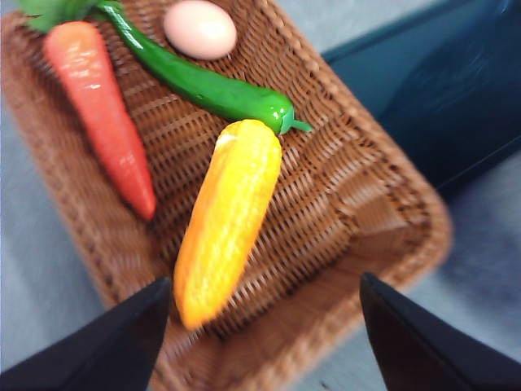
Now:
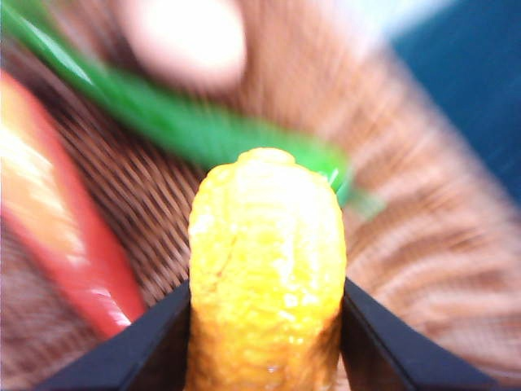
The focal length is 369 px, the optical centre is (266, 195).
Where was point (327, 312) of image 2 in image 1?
moved
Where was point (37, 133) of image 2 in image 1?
[108, 63]
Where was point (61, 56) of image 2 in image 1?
[126, 26]
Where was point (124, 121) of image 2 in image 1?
[156, 74]
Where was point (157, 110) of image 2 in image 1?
[178, 66]
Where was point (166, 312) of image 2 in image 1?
on the gripper
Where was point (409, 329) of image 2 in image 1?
on the gripper
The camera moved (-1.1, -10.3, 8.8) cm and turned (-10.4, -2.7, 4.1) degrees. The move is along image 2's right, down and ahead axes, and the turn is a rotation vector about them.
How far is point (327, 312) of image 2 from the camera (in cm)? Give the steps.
Same point in image 1: it moved, so can't triangulate
Depth ≈ 9.1 cm
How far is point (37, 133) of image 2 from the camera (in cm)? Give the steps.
Same point in image 1: (108, 63)
Lens distortion: small
Corrected for the turn = (108, 63) rotated by (10.4, 2.7, -4.1) degrees = (104, -3)
Parallax in y = -3 − 133 = -136 px
Pixels from centre = -3 − 195 = -198 px
Depth = (focal length × move down − pixels from centre × move ahead) / parallax = (369 × (-10.3) − (-198) × 8.8) / (-136) = (-3800.7 − (-1742.4)) / (-136) = -2058.3 / (-136) = 15.1 cm
